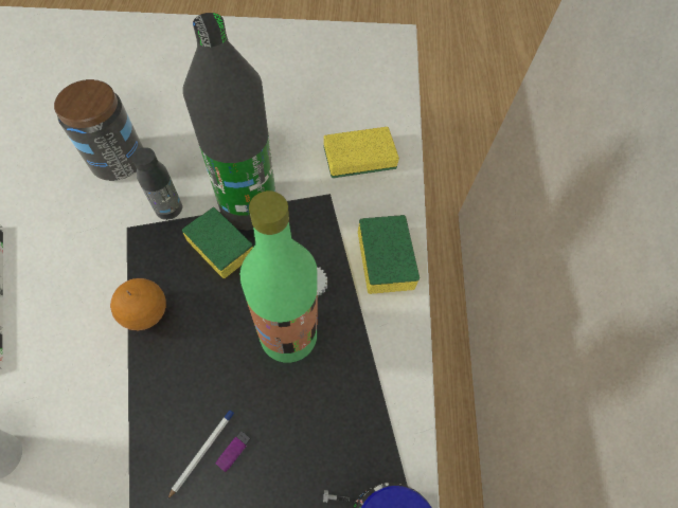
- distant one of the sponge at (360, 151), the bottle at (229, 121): The sponge
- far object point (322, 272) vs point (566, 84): Point (566, 84)
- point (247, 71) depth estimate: 19.4 inches
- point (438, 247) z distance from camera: 58.2 inches
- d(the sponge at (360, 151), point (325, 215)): 4.7 inches
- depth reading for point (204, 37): 17.4 inches
